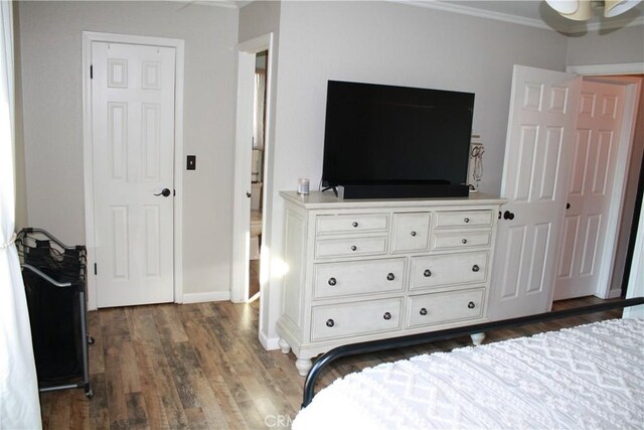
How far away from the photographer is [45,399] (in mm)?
2826

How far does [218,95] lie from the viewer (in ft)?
13.6

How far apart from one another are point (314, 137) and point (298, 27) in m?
0.68

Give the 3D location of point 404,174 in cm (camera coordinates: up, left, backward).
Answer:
(27, -55, -359)

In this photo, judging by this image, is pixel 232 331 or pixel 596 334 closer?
pixel 596 334

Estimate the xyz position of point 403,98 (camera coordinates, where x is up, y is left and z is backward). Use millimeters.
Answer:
(763, -530, -3484)

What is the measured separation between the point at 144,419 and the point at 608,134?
4.36 meters

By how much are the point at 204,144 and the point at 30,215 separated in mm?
1333

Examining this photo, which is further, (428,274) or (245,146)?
(245,146)

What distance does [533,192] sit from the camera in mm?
4102

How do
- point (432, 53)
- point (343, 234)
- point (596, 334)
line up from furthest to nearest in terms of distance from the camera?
1. point (432, 53)
2. point (343, 234)
3. point (596, 334)

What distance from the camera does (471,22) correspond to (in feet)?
12.7

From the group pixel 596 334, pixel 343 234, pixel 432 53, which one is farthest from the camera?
pixel 432 53

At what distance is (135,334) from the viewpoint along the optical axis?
3711mm

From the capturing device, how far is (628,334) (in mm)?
2172

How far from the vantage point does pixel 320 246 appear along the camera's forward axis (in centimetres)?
313

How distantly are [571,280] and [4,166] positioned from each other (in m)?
4.57

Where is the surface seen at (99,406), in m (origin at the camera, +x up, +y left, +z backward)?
(-1.01, 1.17, -2.80)

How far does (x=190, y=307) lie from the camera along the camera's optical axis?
168 inches

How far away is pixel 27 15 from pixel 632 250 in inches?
211

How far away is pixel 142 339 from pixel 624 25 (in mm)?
4128

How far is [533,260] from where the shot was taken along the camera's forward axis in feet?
14.0
